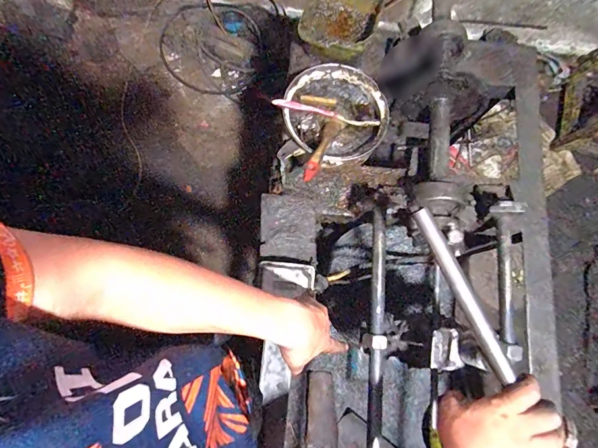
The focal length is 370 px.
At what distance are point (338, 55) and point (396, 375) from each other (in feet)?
2.584

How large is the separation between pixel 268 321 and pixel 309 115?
0.376m

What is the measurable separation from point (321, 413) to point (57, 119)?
53.47 inches

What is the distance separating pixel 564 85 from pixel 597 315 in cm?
89.0

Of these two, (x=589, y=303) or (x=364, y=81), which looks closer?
(x=364, y=81)

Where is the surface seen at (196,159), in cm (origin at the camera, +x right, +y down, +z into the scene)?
(-39.8, -25.0, 145.1)

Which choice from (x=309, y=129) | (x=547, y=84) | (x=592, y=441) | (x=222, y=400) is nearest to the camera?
(x=222, y=400)

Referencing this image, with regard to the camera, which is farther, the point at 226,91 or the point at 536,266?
the point at 226,91

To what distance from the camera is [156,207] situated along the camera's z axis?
4.634 ft

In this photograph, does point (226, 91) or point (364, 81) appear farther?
point (226, 91)

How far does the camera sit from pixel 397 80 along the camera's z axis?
2.403 ft

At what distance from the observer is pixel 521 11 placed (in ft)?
4.541

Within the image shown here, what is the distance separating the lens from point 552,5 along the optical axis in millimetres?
1346

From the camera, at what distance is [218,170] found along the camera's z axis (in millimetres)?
1436

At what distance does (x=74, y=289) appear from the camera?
0.291 meters

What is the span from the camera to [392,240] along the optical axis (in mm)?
902

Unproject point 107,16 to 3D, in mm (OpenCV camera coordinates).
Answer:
(-782, -847, 1521)

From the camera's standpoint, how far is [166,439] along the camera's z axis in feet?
0.904

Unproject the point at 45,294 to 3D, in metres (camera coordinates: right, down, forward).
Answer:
(-0.184, 0.051, 0.271)

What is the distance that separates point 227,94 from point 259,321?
125.0 centimetres

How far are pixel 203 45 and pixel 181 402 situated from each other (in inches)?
58.37

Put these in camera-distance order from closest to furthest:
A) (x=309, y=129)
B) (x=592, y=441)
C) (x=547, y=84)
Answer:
1. (x=309, y=129)
2. (x=592, y=441)
3. (x=547, y=84)

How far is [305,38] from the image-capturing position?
665 mm
